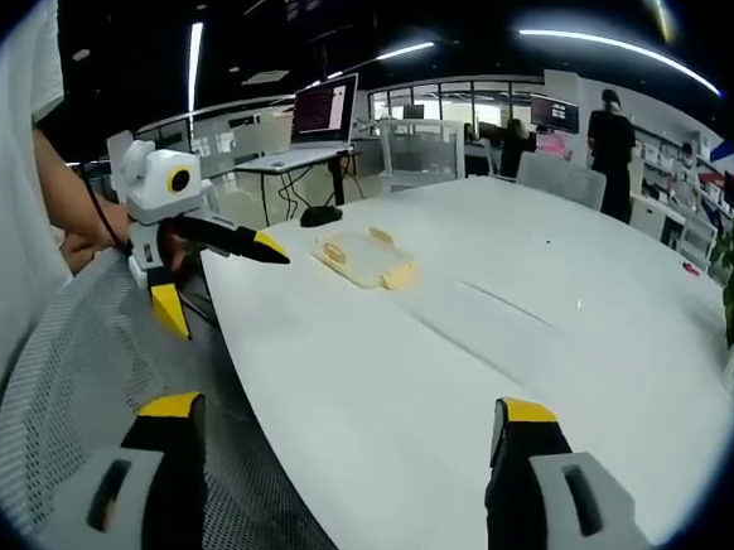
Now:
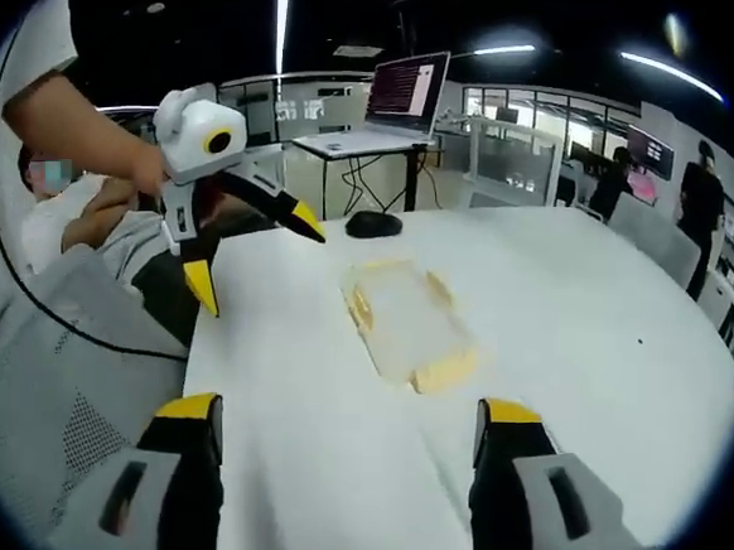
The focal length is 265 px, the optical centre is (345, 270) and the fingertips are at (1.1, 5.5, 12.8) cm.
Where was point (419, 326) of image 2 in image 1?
[375, 259]
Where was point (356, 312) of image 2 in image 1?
[329, 260]
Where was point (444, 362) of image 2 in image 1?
[399, 269]
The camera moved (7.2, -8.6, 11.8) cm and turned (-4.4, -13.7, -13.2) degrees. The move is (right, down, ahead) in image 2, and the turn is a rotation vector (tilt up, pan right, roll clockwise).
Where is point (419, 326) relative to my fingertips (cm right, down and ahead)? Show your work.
Same point in image 1: (375, 259)
Lens distortion: small
With the camera's turn undone = (375, 259) rotated by (4.4, 13.7, 13.2) degrees = (446, 253)
Parallax in y = 253 - 326 = -73 px
Pixels from centre = 253 - 270 = -17 px
Depth = (focal length * move down - pixels from centre * move ahead) / parallax = (265 * (-8.6) - (-17) * 11.8) / (-73) = (-2279 - (-200.6)) / (-73) = -2078.4 / (-73) = 28.5 cm
Right of the camera ≈ 8.3 cm
Down from the camera ≈ 6.2 cm
Offset = (right, down, depth) - fingertips = (8.3, 6.2, 28.5) - (1.1, 5.5, 12.8) = (7.2, 0.7, 15.7) cm
Between the fingers? no
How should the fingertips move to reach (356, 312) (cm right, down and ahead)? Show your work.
Same point in image 1: (329, 260)
Lens distortion: small
With the camera's turn undone = (329, 260) rotated by (4.4, 13.7, 13.2) degrees = (398, 243)
Parallax in y = 243 - 312 = -69 px
Pixels from centre = 243 - 270 = -27 px
Depth = (focal length * move down - pixels from centre * move ahead) / parallax = (265 * (-8.6) - (-27) * 11.8) / (-69) = (-2279 - (-318.6)) / (-69) = -1960.4 / (-69) = 28.4 cm
Right of the camera = (x - centre x) * depth / focal length = (356 - 345) * 28.4 / 265 = 1.2 cm
Down from the camera = (y - centre y) * depth / focal length = (312 - 270) * 28.4 / 265 = 4.5 cm
Offset = (right, down, depth) - fingertips = (1.2, 4.5, 28.4) - (1.1, 5.5, 12.8) = (0.1, -1.0, 15.6) cm
Between the fingers? no
